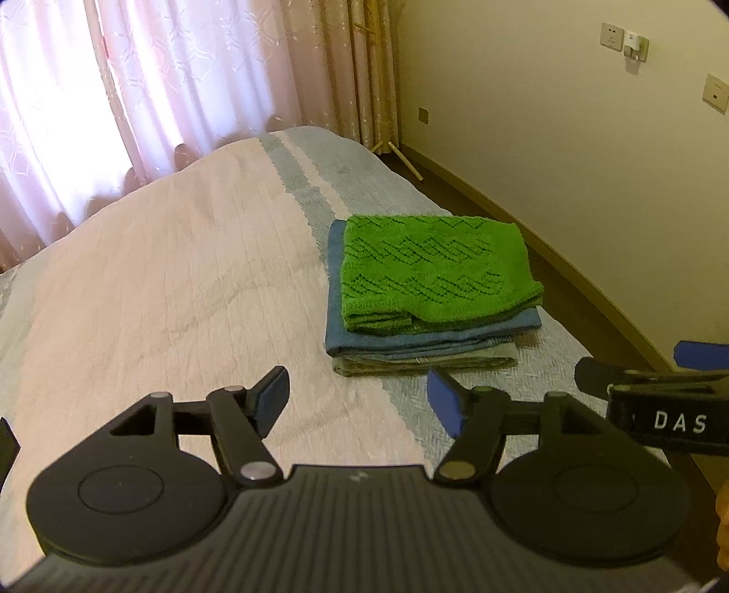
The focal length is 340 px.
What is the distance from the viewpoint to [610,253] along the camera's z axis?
109.1cm

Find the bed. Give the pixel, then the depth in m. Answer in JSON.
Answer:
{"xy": [160, 297], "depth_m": 0.643}

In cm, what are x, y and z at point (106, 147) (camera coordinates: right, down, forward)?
(-123.7, -71.4, 112.8)

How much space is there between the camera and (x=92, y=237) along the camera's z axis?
0.833 meters

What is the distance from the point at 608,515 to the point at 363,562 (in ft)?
0.146

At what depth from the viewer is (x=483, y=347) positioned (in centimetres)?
47.7

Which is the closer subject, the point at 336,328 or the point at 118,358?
the point at 336,328

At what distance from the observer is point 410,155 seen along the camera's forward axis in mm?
1798

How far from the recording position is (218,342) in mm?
565

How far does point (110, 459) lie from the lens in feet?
0.170

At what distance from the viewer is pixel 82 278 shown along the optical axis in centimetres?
71.7

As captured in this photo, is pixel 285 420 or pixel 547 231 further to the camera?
pixel 547 231

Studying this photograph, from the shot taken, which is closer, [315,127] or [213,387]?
[213,387]

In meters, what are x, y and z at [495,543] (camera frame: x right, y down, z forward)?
(0.021, 0.040, 0.041)

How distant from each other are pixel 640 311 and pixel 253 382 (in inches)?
57.53

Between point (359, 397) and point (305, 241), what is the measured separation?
33.3cm

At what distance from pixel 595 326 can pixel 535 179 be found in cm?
69.9

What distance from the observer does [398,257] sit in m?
0.505
